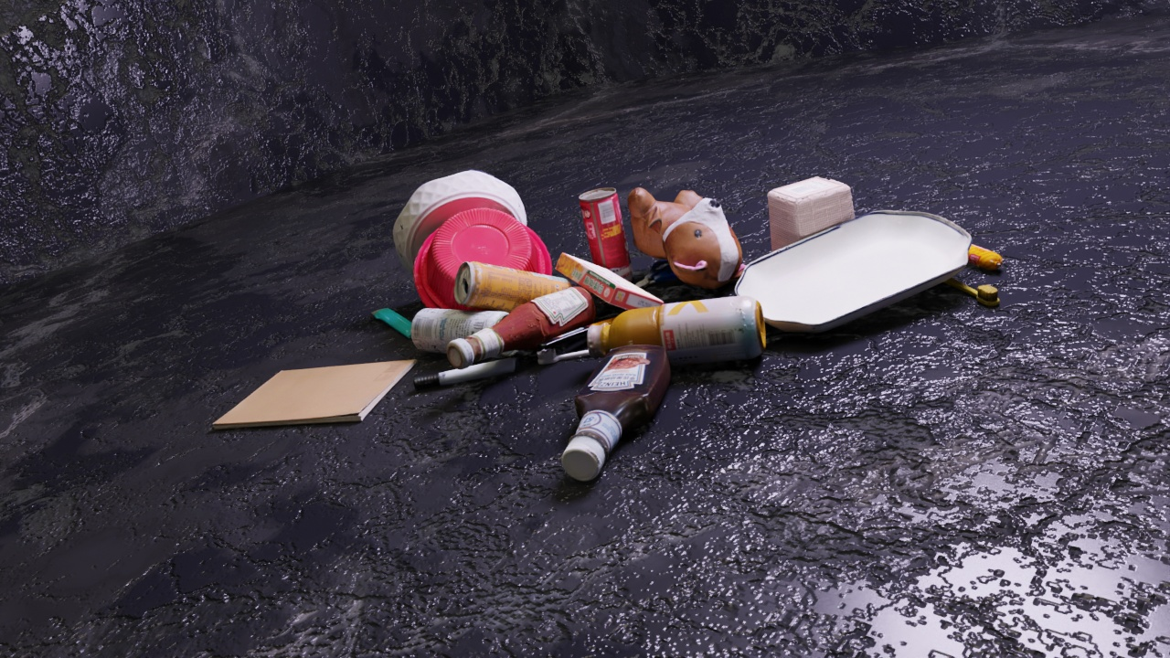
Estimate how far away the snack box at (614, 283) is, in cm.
108.4
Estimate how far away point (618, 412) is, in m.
0.787
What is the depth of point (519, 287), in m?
1.048
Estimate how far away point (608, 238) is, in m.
1.153
